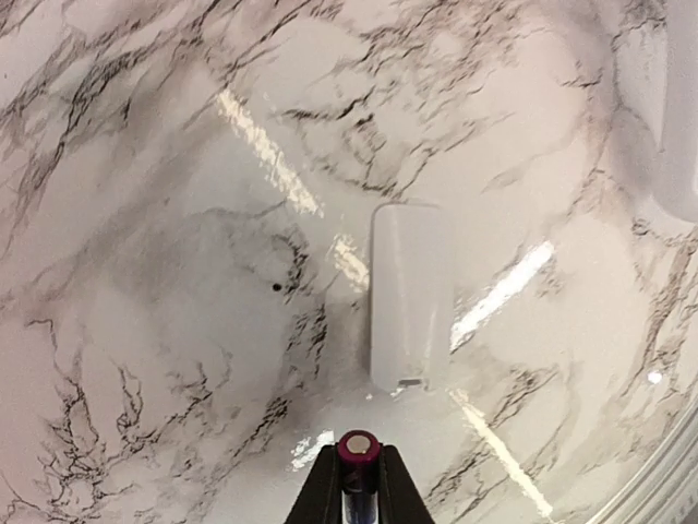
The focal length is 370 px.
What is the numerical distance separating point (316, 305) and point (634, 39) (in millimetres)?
205

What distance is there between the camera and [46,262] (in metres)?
0.104

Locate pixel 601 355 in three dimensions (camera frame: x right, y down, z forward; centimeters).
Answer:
(10.8, 3.8, 13.5)

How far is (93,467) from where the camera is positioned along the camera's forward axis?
0.111 meters

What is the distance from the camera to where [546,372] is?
13.2 cm

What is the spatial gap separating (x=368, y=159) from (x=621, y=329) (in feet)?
0.437

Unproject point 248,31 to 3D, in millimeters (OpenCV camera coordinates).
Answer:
(-38, -84, 108)

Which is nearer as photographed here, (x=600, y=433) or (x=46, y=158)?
(x=46, y=158)

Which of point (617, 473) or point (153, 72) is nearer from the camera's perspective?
point (153, 72)

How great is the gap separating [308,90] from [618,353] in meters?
0.170

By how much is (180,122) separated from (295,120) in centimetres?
3.9

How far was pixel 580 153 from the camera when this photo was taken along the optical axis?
127 millimetres

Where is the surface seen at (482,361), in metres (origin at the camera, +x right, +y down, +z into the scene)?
(0.047, 0.034, 0.127)

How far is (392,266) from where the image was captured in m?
0.119

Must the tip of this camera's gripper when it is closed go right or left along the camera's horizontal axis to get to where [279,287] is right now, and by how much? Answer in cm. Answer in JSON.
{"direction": "left", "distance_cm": 2.5}

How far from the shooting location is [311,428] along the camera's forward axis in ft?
0.397

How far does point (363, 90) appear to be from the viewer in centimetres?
11.5

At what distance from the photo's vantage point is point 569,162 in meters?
0.126

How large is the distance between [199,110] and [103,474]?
0.486ft

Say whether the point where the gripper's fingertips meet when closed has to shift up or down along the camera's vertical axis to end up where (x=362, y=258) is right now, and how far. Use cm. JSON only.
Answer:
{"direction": "up", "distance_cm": 5.7}

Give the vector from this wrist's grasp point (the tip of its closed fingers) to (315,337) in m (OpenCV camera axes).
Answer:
(-0.014, -0.031, 0.026)

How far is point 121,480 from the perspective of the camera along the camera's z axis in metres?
0.113

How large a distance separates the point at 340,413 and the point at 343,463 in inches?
1.56

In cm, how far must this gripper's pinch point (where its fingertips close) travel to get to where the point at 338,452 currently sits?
1.3
